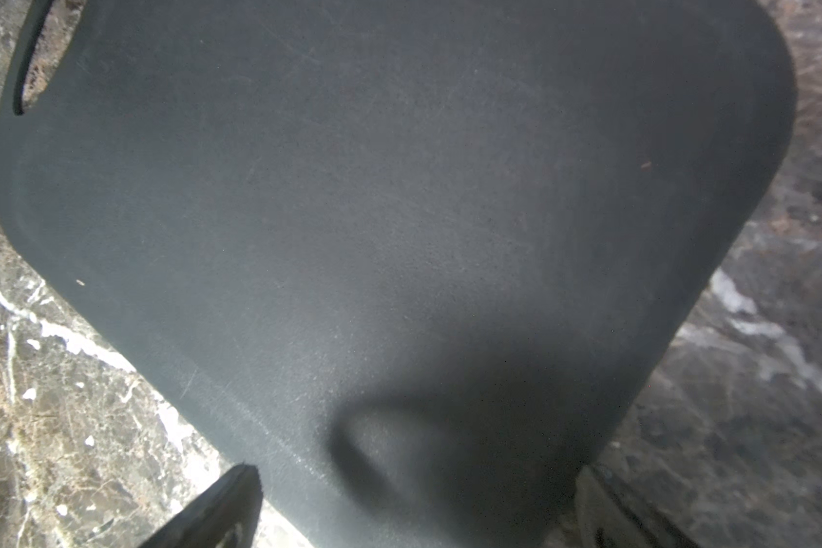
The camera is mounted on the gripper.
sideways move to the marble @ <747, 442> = 8.9 centimeters right
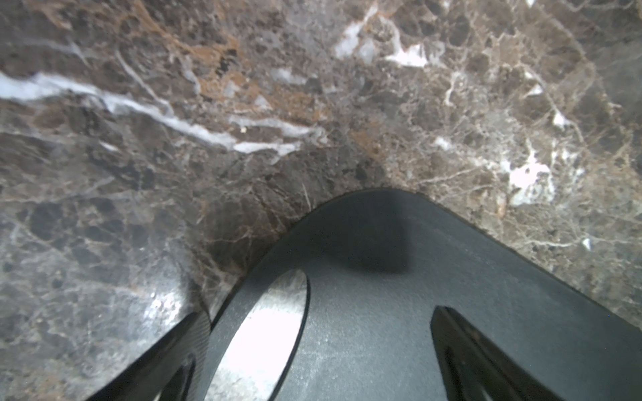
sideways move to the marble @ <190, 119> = 4.9 centimeters left
